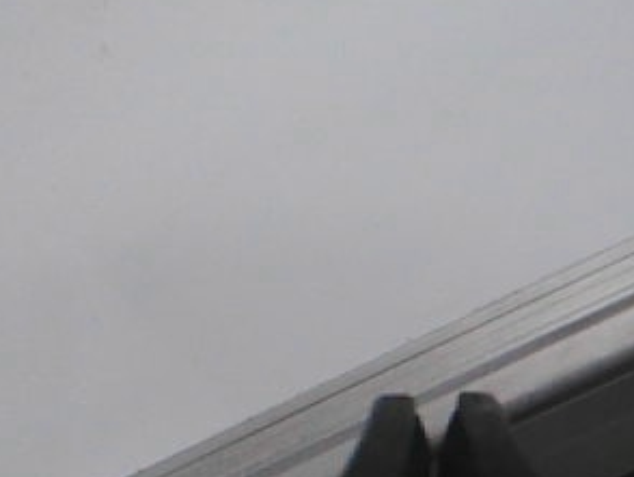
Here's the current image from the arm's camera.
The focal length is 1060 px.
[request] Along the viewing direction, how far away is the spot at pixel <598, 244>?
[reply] It's 0.197 meters away.
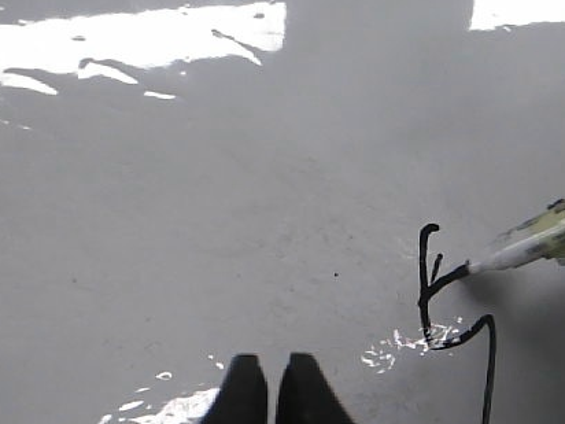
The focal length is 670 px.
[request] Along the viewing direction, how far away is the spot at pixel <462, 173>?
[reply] It's 0.312 meters away.
